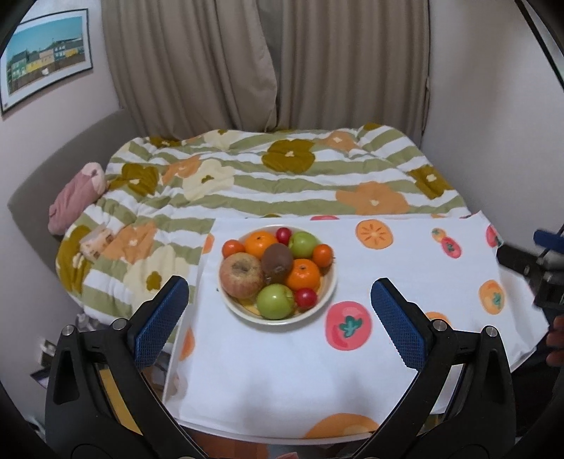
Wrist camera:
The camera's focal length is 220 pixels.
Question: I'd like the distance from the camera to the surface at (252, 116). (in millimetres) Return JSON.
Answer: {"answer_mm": 1199}

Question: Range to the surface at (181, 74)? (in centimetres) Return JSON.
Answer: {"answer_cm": 105.0}

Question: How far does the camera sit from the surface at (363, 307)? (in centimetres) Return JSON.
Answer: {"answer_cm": 31.4}

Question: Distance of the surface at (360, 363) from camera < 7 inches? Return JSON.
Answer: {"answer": false}

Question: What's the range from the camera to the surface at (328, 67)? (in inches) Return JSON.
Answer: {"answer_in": 42.6}

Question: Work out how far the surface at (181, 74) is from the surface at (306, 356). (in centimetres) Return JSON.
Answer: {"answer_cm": 150.3}

